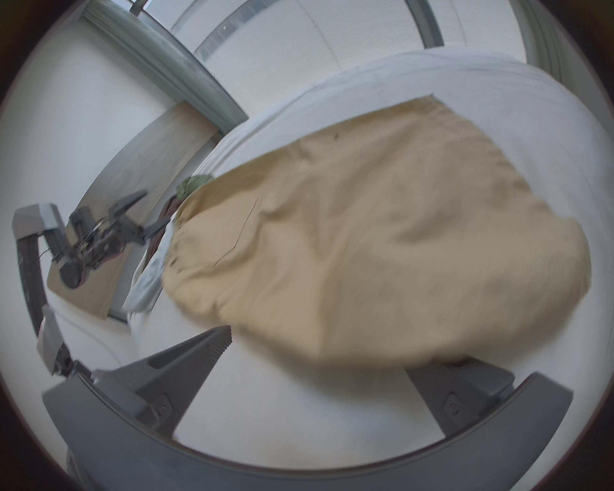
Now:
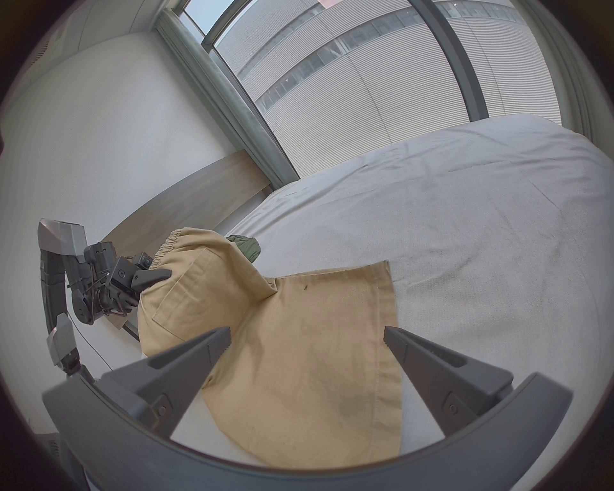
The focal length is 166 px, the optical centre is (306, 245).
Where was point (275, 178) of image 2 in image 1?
[222, 123]
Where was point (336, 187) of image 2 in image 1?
[286, 110]
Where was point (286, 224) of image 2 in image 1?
[239, 152]
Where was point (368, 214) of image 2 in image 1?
[317, 116]
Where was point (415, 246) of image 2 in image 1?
hidden
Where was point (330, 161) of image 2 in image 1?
[280, 97]
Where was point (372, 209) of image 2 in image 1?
[322, 112]
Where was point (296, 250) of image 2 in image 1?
hidden
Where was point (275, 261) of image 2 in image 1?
hidden
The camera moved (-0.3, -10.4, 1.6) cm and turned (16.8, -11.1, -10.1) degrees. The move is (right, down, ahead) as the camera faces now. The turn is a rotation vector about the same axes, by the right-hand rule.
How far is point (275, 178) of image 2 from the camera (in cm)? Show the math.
In image 1: (222, 123)
Lens distortion: too large to triangulate
Estimated depth ≈ 136.8 cm
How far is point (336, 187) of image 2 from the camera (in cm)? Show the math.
In image 1: (286, 110)
Lens distortion: too large to triangulate
Estimated depth ≈ 60.8 cm
